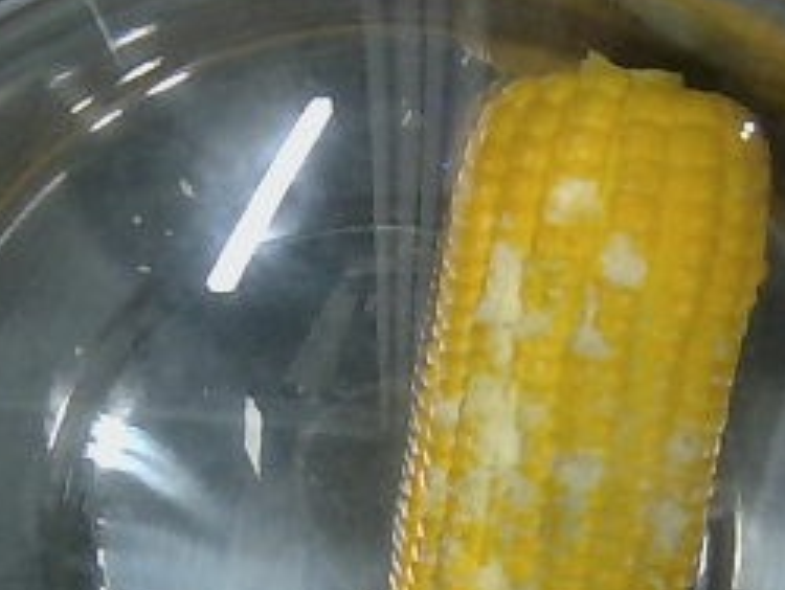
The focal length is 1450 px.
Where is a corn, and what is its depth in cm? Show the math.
Position in the image: (598, 284)
Opposite edges: (426, 350), (728, 410)
Size in the image = sqrt((728 - 426)^2 + (410 - 350)^2) = 308 px
True size ≈ 4.9 cm
Distance = focal length * true size / size in the image = 1450 * 4.9 / 308 = 23.1 cm
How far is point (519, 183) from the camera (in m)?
0.222
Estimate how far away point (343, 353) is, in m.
0.282
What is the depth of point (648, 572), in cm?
23.2
